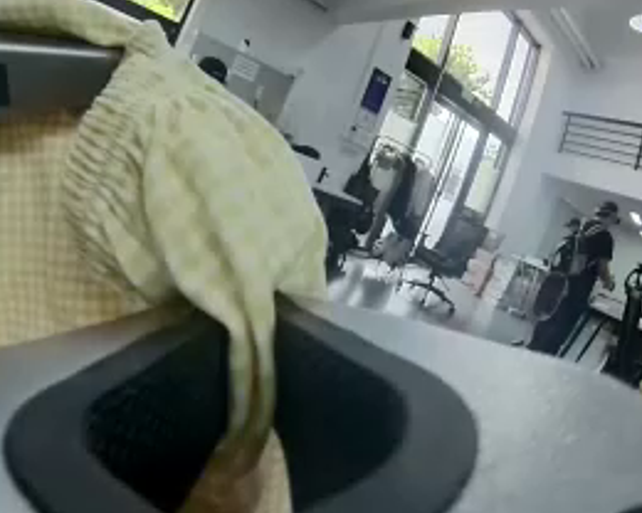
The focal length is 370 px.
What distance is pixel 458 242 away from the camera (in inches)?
177.65

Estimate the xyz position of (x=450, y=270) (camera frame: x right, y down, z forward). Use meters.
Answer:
(1.462, 0.198, 4.393)

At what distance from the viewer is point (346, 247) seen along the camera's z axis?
4.50 meters

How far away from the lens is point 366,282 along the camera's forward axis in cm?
433.8

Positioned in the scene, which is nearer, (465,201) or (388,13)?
(388,13)

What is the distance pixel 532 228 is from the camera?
25.047 feet

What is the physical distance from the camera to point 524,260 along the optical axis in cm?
588.3

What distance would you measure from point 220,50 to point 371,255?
11.641 feet

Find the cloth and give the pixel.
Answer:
(183, 205)

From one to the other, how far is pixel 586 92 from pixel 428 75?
4.31m

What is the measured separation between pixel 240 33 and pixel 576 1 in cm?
259.1

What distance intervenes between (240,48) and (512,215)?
6.22 m

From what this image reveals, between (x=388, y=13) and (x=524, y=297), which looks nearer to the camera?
(x=388, y=13)

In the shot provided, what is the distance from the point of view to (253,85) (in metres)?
2.65

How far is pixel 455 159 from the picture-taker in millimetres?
5737

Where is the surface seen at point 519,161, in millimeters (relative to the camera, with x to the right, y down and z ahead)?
(3646, -1481, 6437)

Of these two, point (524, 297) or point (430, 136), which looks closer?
point (430, 136)

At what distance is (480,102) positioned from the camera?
5.58m
